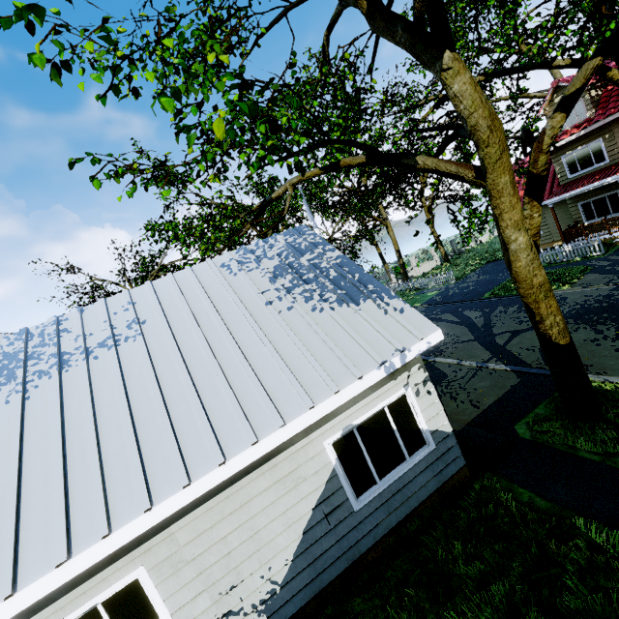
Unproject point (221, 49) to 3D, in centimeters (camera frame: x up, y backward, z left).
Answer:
(373, -444, 126)

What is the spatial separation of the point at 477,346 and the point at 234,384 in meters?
10.9

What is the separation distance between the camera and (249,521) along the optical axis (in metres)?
4.80

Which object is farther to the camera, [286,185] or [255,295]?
[286,185]

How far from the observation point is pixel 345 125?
9406 mm

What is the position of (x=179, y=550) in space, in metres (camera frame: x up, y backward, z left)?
(-3.47, -4.45, 1.87)

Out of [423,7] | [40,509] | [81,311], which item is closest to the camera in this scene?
[40,509]

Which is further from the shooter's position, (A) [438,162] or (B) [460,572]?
(A) [438,162]

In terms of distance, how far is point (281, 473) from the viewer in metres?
5.02

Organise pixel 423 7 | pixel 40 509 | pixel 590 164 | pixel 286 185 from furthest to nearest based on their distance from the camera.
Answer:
pixel 590 164 > pixel 286 185 > pixel 423 7 > pixel 40 509

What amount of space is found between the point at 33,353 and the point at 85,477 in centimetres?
311

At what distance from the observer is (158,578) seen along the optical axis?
432 cm

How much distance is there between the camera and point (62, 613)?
12.9 ft

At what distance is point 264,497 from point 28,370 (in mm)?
4824

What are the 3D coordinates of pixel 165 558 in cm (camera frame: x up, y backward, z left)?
(-353, -438, 203)

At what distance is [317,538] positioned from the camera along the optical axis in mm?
5152

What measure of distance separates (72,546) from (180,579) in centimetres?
159

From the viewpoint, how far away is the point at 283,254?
7.71 meters

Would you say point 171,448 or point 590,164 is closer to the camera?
point 171,448

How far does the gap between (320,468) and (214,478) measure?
186 cm

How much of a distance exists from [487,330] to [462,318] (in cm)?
290

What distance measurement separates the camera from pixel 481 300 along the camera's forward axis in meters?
18.2

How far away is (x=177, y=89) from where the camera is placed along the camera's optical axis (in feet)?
8.96
